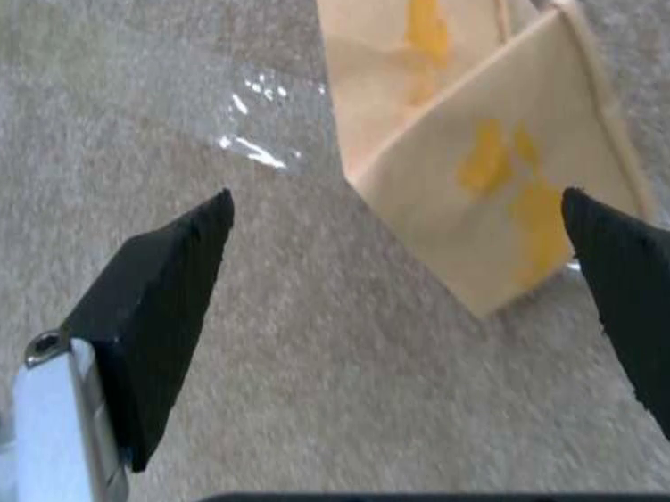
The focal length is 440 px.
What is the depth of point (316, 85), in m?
0.248
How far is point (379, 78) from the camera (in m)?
0.160
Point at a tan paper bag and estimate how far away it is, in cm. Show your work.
Location: (469, 140)
Endpoints: (337, 135), (591, 35)
Size in the image = √((591 − 337)² + (135 − 35)²) = 273 px
True size ≈ 8.6 cm
Depth = focal length × true size / size in the image = 440 × 8.6 / 273 = 13.9 cm
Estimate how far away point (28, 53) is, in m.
0.324
